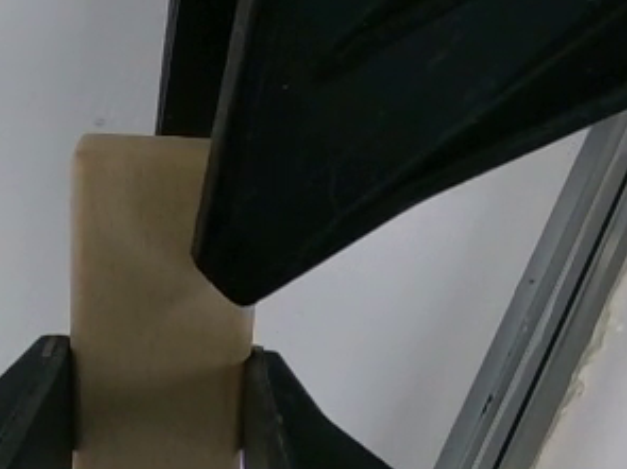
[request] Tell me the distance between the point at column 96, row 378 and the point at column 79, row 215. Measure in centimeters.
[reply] 2.8 cm
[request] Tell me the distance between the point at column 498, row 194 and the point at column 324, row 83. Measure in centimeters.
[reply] 28.7 cm
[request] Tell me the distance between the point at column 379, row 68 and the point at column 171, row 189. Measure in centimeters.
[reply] 4.1 cm
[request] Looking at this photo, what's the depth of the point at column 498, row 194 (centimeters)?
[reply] 37.9 cm
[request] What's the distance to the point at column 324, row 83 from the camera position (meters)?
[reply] 0.103 m
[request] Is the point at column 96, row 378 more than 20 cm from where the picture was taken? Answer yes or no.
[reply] No
